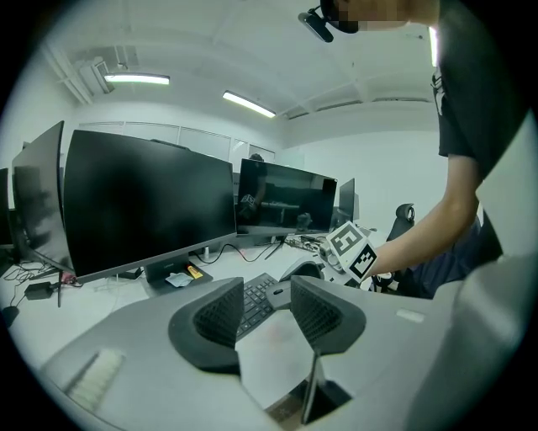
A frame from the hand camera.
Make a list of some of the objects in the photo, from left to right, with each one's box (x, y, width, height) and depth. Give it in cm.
black computer keyboard: [236, 273, 41, 68], 29.6 cm
black computer monitor: [236, 159, 101, 77], 62.5 cm
black computer mouse: [266, 280, 25, 30], 22.0 cm
black computer monitor: [338, 178, 17, 43], 81.3 cm

